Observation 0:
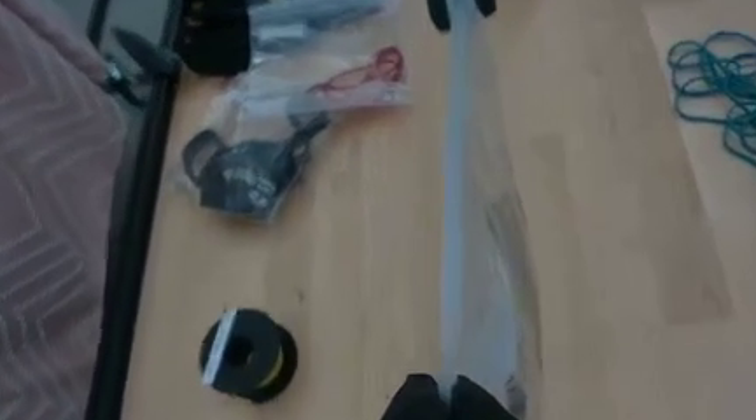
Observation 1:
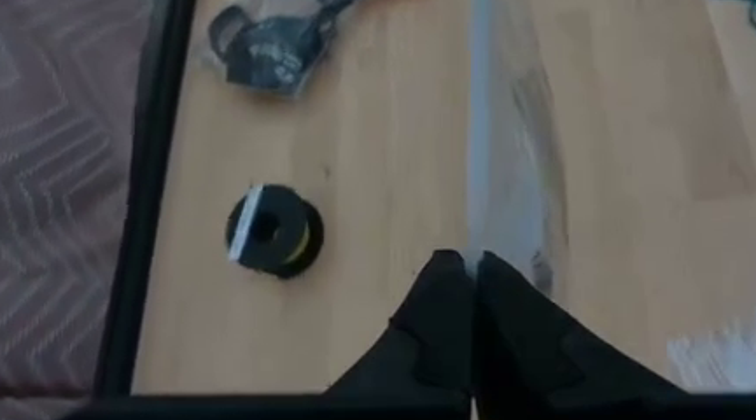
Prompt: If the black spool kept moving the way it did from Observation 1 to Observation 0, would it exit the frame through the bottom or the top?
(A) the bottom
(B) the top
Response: (A)

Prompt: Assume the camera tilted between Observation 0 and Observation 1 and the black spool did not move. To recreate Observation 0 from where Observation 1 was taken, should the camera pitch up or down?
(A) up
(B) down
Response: (A)

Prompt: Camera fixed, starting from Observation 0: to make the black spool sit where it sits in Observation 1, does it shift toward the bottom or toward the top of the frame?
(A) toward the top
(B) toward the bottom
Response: (A)

